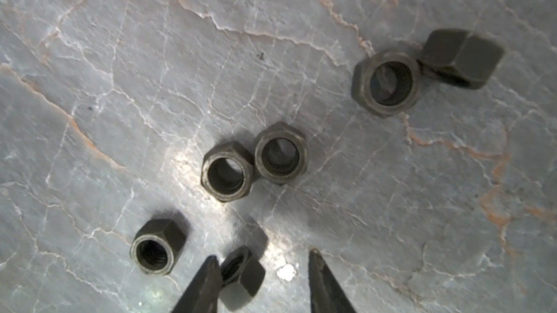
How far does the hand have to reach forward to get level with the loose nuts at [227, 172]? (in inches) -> 1.1 in
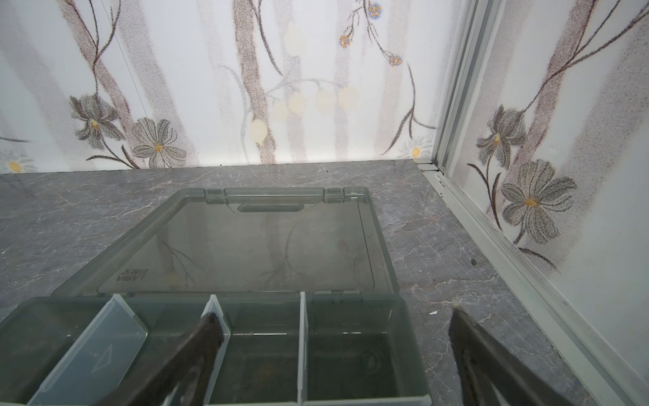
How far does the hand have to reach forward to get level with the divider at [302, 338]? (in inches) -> 1.3 in
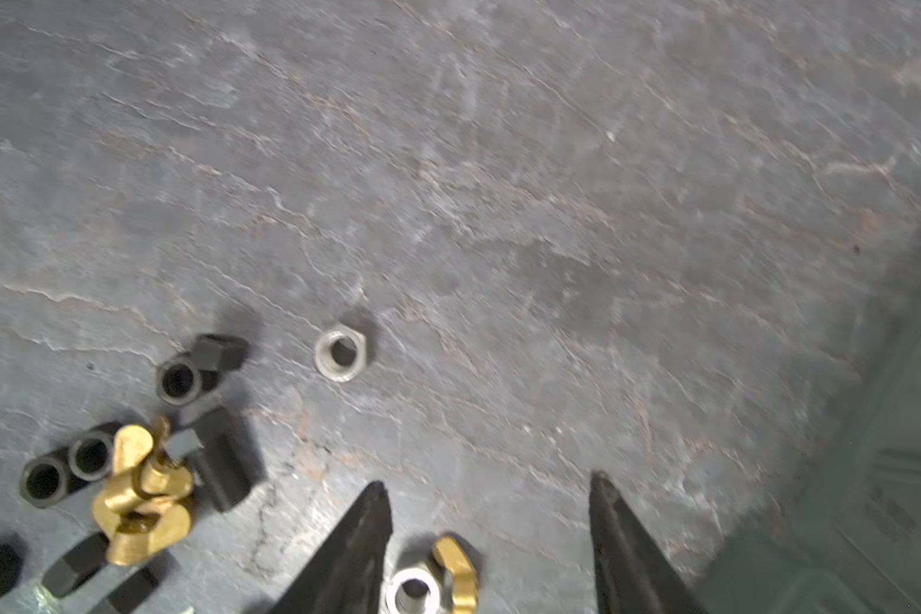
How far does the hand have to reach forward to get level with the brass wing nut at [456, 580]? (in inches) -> 1.7 in
